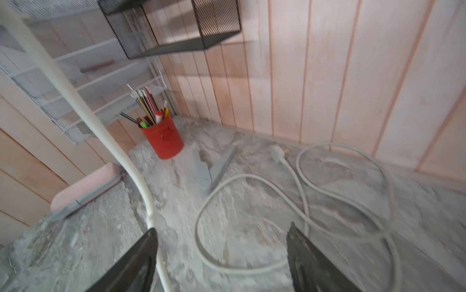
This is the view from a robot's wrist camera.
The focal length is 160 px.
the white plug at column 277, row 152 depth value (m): 0.369
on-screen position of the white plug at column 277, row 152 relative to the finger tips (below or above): above
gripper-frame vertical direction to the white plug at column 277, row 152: down
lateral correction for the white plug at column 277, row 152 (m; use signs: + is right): 0.118
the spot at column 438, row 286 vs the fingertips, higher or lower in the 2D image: lower
